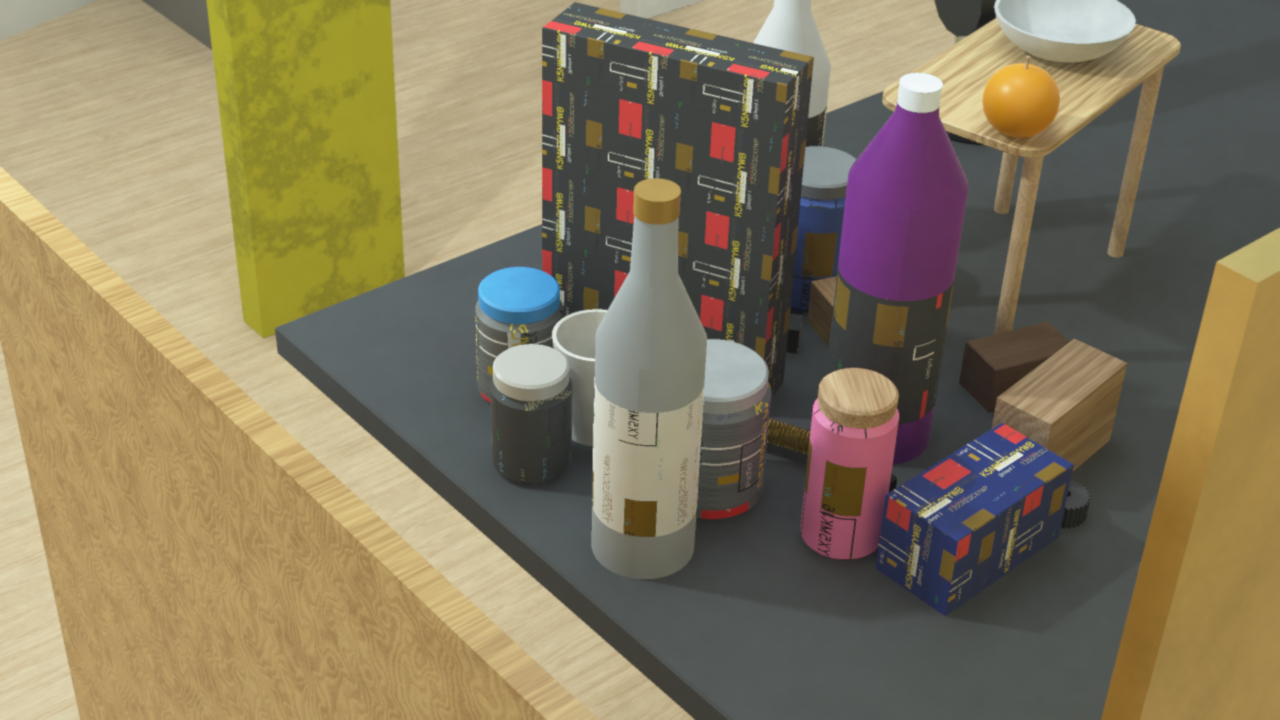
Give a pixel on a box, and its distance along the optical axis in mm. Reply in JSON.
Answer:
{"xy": [972, 517], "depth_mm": 1263}

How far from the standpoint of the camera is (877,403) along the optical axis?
125.8 centimetres

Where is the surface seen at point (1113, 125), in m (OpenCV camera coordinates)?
(0.500, -0.248, 1.909)

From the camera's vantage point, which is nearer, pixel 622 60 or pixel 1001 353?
pixel 622 60

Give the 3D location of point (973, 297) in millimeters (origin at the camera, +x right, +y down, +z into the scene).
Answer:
(300, -56, 1627)

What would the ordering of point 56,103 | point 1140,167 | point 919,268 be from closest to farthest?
point 919,268 < point 1140,167 < point 56,103

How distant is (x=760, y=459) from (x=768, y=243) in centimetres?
16.6

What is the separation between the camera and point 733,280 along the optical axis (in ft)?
4.627

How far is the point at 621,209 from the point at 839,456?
286 mm

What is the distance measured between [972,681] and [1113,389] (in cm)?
30.5

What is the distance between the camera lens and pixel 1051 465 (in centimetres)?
131.4

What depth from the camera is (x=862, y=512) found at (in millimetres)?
1298

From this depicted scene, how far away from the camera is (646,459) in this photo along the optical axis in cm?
124.3

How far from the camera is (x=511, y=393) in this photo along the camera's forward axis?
1.341m

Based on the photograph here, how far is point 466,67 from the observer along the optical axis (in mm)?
3639

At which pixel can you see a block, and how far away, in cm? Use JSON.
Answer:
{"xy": [1006, 360], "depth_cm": 147.0}

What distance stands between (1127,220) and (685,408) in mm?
628

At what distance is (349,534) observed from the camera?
991mm

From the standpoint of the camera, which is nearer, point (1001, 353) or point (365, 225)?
point (1001, 353)
